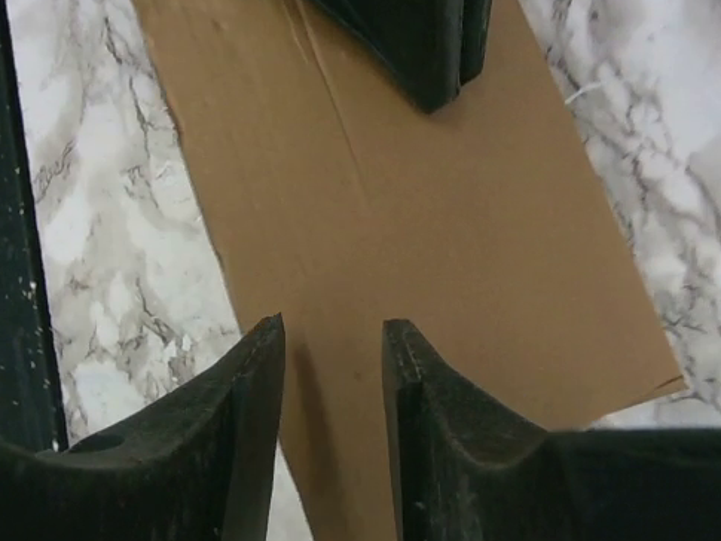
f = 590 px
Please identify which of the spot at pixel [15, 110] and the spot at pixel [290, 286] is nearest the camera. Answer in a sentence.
Pretty sure it's the spot at pixel [290, 286].
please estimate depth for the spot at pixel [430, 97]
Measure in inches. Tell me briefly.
Looks like 7.1 inches.
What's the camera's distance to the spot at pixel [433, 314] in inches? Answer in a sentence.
Its depth is about 6.9 inches.
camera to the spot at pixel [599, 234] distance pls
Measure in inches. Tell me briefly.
Around 7.6 inches.
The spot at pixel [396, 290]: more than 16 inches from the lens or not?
no
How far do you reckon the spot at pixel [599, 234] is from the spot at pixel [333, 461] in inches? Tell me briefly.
approx 4.4 inches
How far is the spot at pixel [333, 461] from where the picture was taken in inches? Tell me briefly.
6.3 inches.
